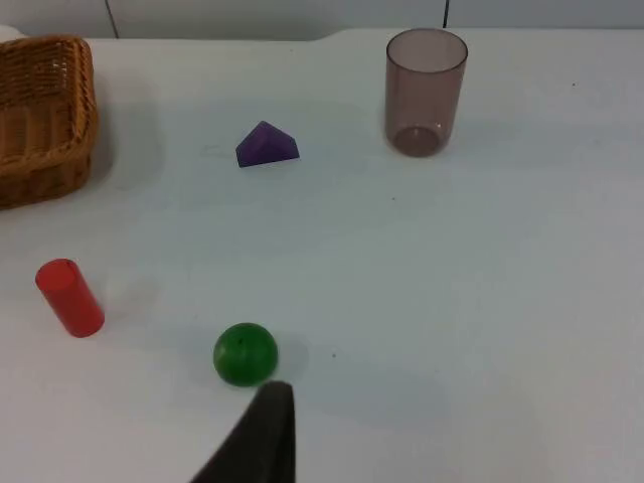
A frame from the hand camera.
Q1. Point (396,195) and the green ball at (245,353): which of them is farther from the lens? Use a full sentence.
A1. Between point (396,195) and the green ball at (245,353), the one lying at greater depth is point (396,195).

Q2. The purple block at (267,145) and point (106,421): which of them is farther from the lens? Use a full sentence.
A2. Between the purple block at (267,145) and point (106,421), the one lying at greater depth is the purple block at (267,145).

Q3. Point (425,26) and the translucent brown cup at (425,90): which of them is farther from the lens? Use a full sentence.
A3. Between point (425,26) and the translucent brown cup at (425,90), the one lying at greater depth is point (425,26).

Q4. Point (602,172) and point (330,410): which of them is farther from the lens? Use a full sentence.
A4. Between point (602,172) and point (330,410), the one lying at greater depth is point (602,172).

Q5. Point (466,172) and point (570,426): which of them is farther from the lens? Use a full sentence.
A5. Between point (466,172) and point (570,426), the one lying at greater depth is point (466,172).

